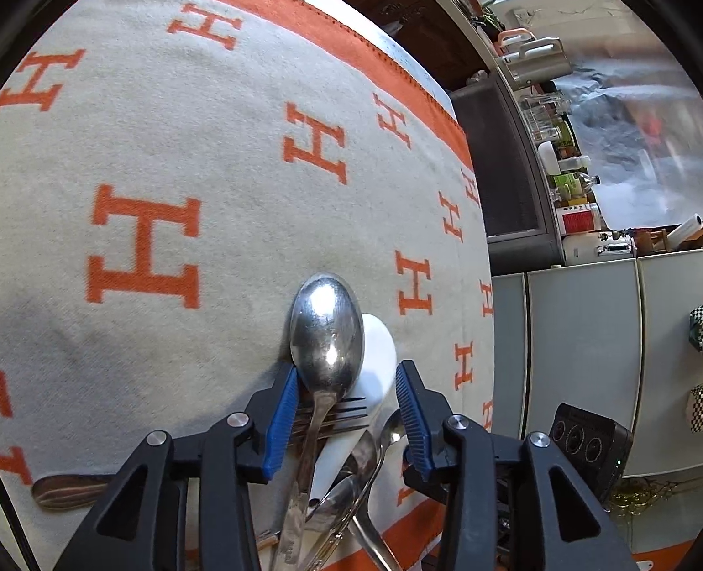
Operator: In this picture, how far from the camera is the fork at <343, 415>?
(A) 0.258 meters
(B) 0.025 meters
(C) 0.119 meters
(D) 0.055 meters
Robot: C
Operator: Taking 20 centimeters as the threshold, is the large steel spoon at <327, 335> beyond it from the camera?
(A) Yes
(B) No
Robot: B
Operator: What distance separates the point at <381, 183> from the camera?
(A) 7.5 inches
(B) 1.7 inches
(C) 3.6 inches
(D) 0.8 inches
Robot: A
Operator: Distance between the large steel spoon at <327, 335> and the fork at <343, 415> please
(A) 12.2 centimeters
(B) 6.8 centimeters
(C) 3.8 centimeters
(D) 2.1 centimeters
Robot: C
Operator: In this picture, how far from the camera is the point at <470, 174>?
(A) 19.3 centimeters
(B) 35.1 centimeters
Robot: B
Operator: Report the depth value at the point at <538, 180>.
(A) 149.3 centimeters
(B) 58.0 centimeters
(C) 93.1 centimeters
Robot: B
